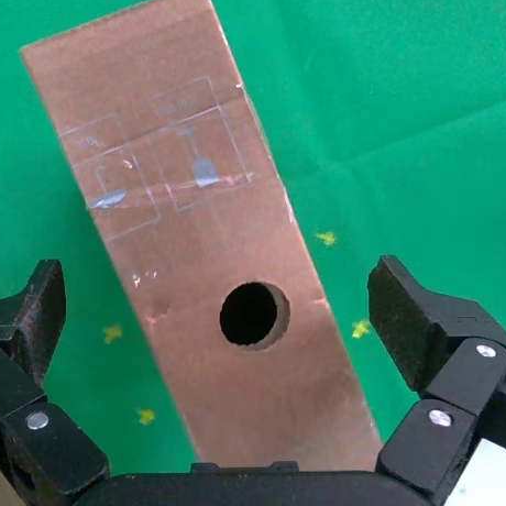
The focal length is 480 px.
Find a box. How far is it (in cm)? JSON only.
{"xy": [134, 76], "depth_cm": 13.1}
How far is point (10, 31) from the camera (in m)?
0.326
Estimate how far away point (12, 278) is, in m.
0.350
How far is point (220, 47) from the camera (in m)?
0.131
